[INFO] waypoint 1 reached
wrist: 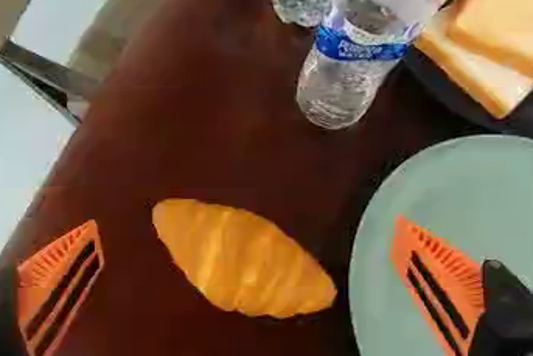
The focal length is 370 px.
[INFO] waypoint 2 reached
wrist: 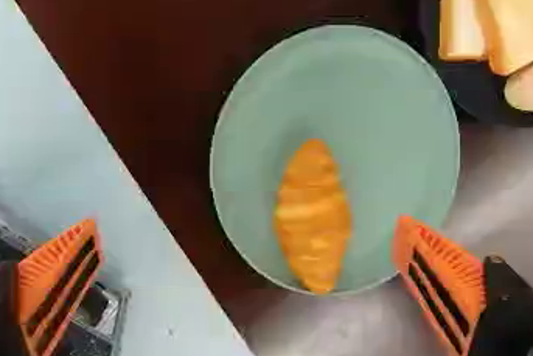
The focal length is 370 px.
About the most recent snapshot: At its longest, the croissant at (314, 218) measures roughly 14 cm.
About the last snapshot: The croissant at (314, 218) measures 7 cm across.
